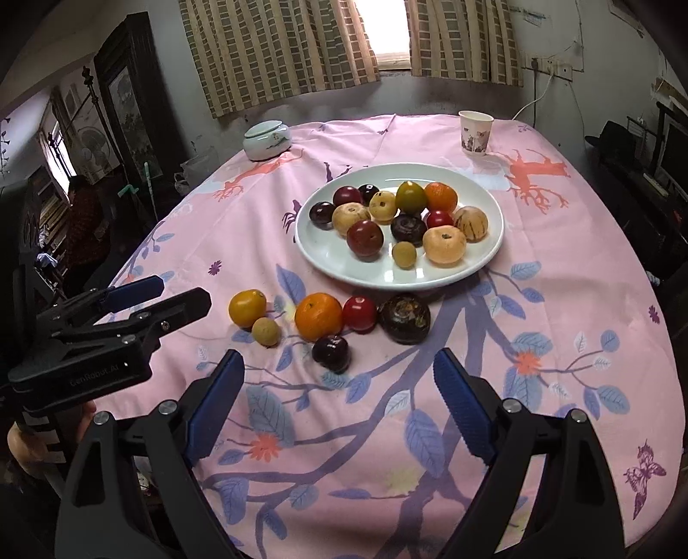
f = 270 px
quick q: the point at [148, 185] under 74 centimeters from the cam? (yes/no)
no

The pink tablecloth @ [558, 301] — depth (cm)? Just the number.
20.3

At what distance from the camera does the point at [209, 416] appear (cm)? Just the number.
7.4

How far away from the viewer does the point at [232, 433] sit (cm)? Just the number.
18.4

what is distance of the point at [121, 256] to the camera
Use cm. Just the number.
147.7

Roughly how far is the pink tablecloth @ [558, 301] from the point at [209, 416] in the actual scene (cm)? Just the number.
29.9

